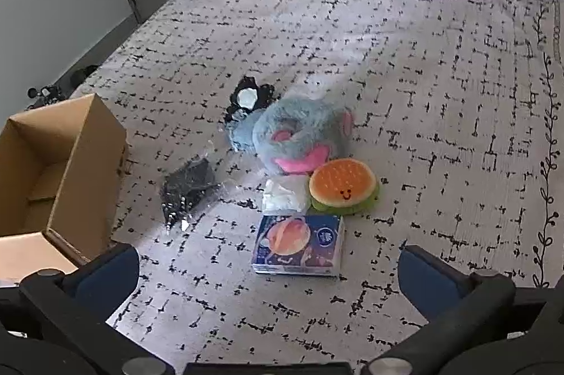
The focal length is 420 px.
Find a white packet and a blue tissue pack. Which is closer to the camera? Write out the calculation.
White packet: at (285, 196), depth ≈ 37.7 cm
Blue tissue pack: at (300, 246), depth ≈ 33.9 cm
Compare the depths: 33.9 < 37.7
Closer: blue tissue pack
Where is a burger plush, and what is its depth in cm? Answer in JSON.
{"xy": [344, 187], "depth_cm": 36.4}
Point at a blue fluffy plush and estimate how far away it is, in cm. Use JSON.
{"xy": [302, 133], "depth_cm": 37.9}
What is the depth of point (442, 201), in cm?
36.4
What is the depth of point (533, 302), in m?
0.073
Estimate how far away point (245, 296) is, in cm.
34.5
